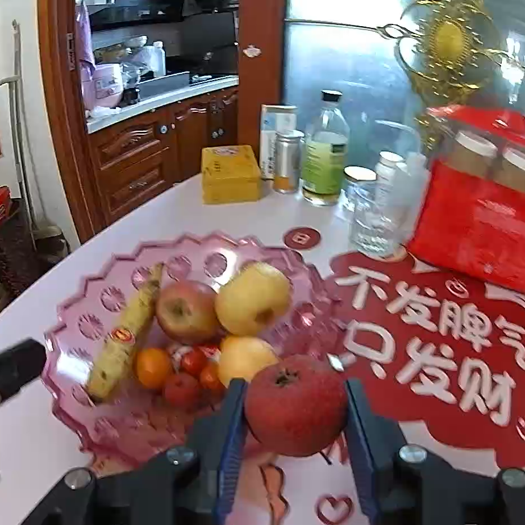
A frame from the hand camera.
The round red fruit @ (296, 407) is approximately 31 millimetres in width.
